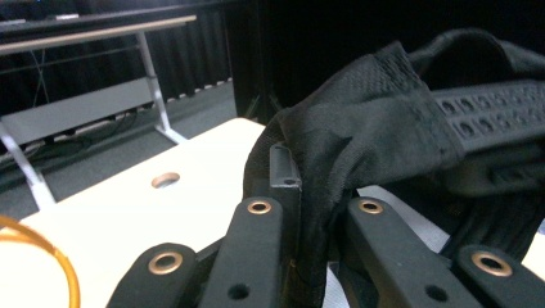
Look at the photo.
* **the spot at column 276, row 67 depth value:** 5.0 feet
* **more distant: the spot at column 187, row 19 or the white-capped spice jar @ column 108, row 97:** not in this picture
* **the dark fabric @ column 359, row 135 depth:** 0.3 feet
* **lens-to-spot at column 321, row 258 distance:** 0.3 feet
